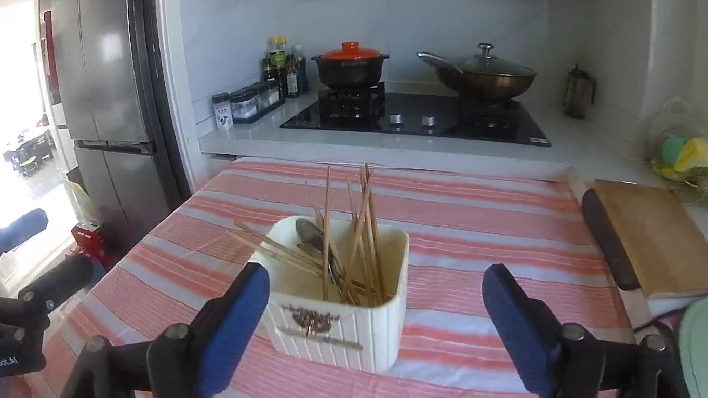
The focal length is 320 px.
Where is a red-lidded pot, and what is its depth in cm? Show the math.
Location: (355, 67)
Edge pixels: (317, 65), (382, 65)
Apparent size = 382 − 317 = 65 px
Actual size ≈ 20.4 cm
Distance = focal length × actual size ÷ apparent size = 320 × 20.4 ÷ 65 = 100.4 cm
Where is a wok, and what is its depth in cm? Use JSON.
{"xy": [482, 76], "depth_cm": 78.6}
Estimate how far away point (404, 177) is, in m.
0.725
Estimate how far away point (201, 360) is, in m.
0.063
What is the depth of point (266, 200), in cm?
64.7
